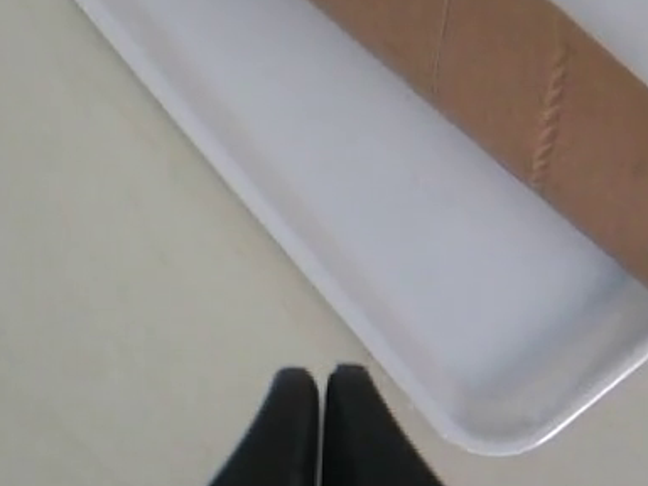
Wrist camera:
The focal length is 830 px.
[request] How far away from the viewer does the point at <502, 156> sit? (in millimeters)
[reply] about 273 millimeters
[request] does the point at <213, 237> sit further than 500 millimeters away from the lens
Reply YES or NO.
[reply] NO
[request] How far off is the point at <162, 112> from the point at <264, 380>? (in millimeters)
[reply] about 108 millimeters
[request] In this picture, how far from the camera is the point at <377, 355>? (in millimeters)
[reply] about 317 millimeters
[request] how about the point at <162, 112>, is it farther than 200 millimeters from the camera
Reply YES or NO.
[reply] YES
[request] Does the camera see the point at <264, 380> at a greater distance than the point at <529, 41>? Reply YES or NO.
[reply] YES
